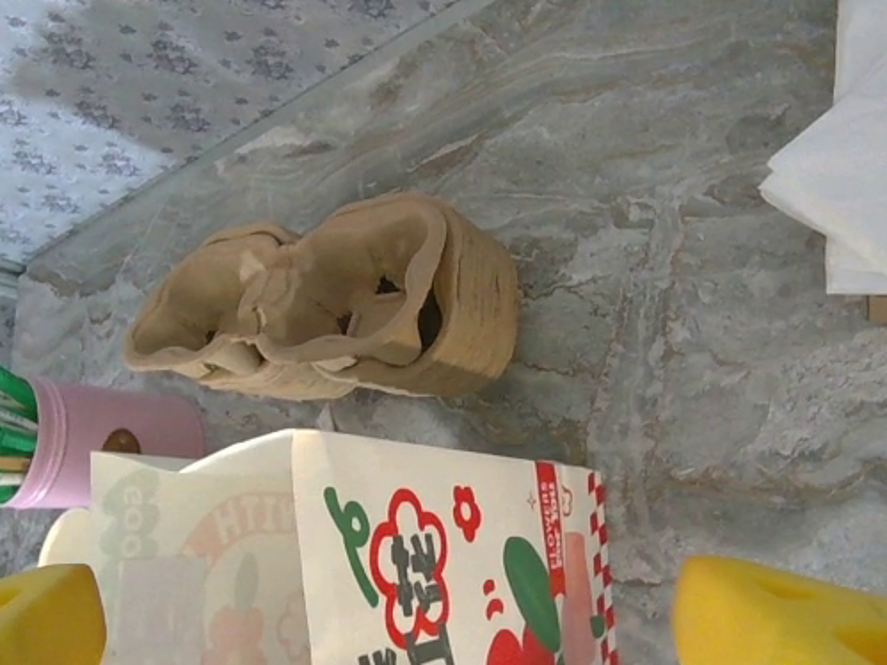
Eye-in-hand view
need to line the fingers up with the white paper bag at (443, 578), which way, left or right? Return JSON.
=> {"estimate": "right"}
what's the forward distance to the white paper bag at (443, 578) from the fingertips along the gripper's pointing direction
Report lengths in centimetres. Return JSON.
=> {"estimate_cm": 11.8}
